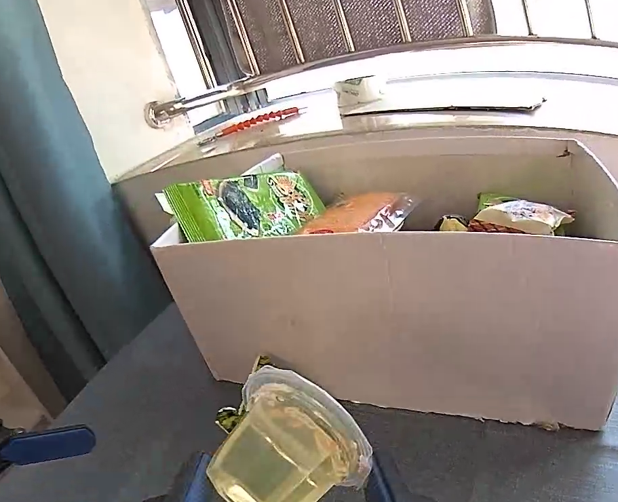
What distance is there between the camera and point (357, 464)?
0.102 metres

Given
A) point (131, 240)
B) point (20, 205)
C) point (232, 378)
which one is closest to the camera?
point (232, 378)

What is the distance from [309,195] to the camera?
37.6 centimetres

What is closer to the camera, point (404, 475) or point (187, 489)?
point (187, 489)

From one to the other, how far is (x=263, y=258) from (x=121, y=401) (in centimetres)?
20.4

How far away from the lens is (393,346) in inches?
8.69

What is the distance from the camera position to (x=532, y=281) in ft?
0.553

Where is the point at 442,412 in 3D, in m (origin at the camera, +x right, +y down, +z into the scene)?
(0.083, 0.094, 0.231)

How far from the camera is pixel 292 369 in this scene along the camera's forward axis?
26.4 cm

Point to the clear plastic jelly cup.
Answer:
(285,470)

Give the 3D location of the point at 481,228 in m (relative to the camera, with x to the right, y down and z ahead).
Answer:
(0.110, -0.019, 0.253)

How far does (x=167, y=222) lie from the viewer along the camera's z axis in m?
0.683

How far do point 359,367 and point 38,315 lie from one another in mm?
785

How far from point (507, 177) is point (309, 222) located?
177 millimetres

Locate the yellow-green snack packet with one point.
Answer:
(229,419)

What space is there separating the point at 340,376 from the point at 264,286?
0.074 metres

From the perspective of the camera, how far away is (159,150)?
86.2 centimetres

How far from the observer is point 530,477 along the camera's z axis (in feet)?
0.574

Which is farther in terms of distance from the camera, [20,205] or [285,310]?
[20,205]
